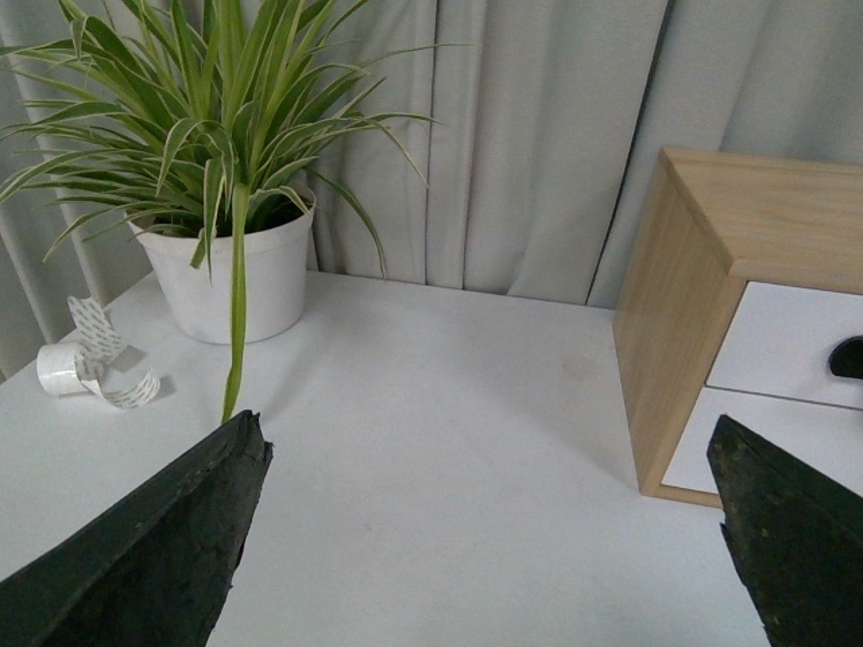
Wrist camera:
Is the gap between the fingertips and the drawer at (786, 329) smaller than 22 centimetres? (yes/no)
No
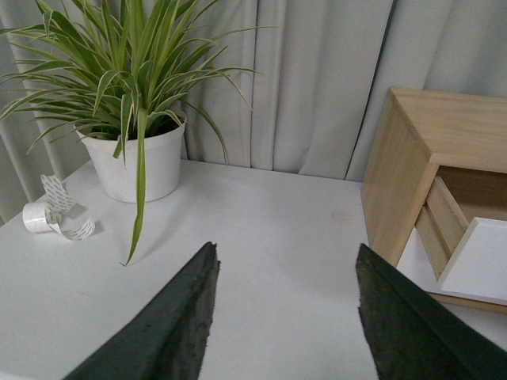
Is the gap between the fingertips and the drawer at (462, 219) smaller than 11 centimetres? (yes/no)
No
